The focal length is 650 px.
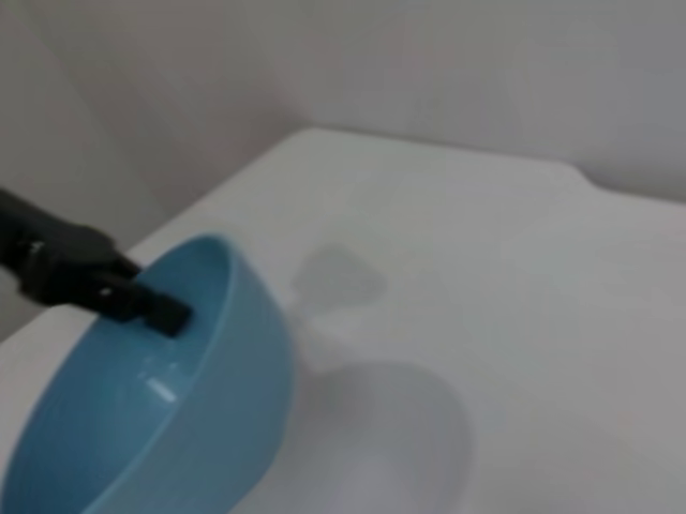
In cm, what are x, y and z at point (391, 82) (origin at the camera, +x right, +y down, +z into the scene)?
(3.9, -16.6, 61.6)

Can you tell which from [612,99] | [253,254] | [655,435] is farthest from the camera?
[253,254]

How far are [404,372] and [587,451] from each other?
0.421 feet

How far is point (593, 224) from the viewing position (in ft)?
1.496

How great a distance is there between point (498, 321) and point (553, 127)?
0.176 meters

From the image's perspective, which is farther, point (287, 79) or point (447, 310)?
point (287, 79)

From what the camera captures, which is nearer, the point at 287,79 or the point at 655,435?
the point at 655,435

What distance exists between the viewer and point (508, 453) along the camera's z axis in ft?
1.129

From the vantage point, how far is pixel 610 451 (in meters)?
0.321

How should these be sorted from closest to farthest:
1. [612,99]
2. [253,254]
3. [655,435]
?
1. [655,435]
2. [612,99]
3. [253,254]

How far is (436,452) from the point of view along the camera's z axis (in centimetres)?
36.4

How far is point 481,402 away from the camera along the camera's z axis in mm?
377

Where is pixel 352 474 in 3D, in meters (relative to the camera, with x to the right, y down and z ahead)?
(0.001, 0.125, 0.376)

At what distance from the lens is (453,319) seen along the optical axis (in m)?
0.440

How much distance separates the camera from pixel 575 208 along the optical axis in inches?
18.81

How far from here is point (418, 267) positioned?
1.640 feet

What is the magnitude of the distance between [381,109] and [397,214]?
139mm

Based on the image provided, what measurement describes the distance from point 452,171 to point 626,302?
0.237 meters

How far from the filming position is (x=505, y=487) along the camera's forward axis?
33.0 cm

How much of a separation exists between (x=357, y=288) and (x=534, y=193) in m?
0.158

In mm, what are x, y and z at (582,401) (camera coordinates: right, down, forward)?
(124, 76, 349)

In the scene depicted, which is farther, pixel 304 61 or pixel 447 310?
pixel 304 61

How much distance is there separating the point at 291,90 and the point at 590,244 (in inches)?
16.94
